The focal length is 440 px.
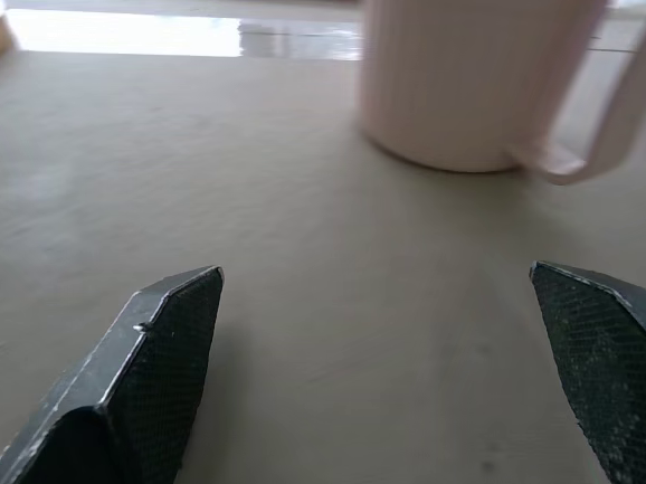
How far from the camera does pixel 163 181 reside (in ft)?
0.49

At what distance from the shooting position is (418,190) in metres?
0.15

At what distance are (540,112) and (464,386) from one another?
0.10m

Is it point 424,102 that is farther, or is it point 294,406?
point 424,102

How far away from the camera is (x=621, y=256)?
12.4 cm

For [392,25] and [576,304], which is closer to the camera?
[576,304]

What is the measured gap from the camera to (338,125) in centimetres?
17.8

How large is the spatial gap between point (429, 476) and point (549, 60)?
0.12 m

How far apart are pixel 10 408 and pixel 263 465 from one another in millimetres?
54

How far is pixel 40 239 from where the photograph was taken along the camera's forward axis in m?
0.13

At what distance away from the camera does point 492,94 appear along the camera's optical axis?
13.5 centimetres

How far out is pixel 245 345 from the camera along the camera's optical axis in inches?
4.06

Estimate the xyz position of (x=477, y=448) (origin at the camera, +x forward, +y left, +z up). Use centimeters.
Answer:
(8.6, -3.0, -4.1)

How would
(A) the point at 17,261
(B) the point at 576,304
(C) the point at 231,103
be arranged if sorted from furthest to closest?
(C) the point at 231,103
(A) the point at 17,261
(B) the point at 576,304

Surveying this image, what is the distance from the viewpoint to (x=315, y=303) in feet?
0.37

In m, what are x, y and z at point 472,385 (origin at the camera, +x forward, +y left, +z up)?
(0.096, -0.032, -0.031)

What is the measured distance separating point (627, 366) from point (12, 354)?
0.399 feet

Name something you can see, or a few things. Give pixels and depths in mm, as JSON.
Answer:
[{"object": "mug", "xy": [478, 66], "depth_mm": 130}]
